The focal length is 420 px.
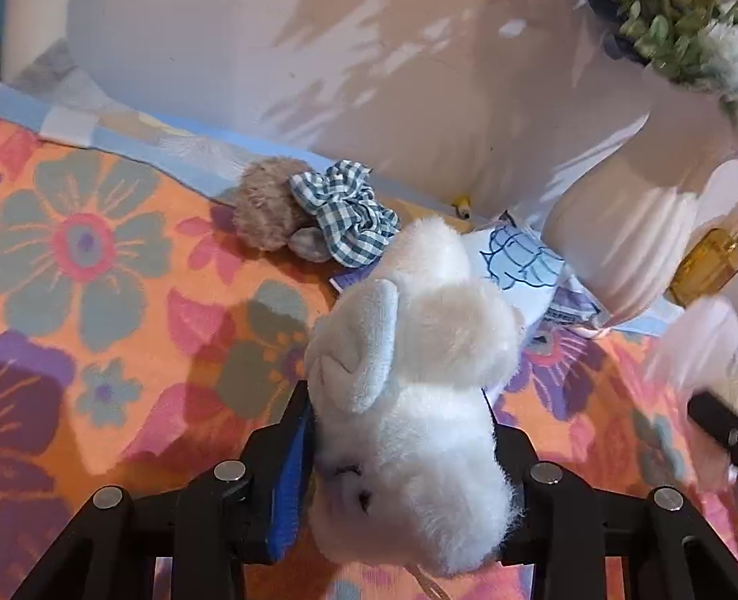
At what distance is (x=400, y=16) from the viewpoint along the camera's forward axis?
0.22 metres

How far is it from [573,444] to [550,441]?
0.02m

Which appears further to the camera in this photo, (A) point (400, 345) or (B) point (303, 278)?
(B) point (303, 278)

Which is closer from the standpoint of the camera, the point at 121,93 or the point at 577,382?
the point at 577,382

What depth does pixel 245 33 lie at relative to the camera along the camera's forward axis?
0.750ft

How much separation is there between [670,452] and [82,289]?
0.34 metres

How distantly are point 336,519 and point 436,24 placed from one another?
271 mm

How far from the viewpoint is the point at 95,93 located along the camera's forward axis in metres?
0.20

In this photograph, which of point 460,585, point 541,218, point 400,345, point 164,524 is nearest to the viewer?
point 164,524

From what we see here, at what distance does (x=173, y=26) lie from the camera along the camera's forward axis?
8.57 inches

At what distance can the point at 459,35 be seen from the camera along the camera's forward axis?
23.0 centimetres

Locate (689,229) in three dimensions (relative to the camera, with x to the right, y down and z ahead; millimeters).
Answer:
(192, -41, 196)

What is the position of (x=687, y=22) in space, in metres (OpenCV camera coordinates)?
(0.166, -0.145, 0.134)

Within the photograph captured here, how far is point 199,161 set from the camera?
218 mm

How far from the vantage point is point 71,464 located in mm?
106

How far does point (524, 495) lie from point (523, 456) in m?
0.01

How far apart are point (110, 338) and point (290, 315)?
0.256 ft

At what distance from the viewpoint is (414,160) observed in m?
0.30

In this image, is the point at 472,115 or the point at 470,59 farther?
the point at 472,115

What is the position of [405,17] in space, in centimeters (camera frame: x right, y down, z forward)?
(2.2, -17.9, 22.3)

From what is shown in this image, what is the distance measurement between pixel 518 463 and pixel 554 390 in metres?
0.15

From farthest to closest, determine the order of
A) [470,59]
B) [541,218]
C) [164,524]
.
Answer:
[541,218] > [470,59] > [164,524]

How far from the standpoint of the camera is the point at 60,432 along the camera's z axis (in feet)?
0.36
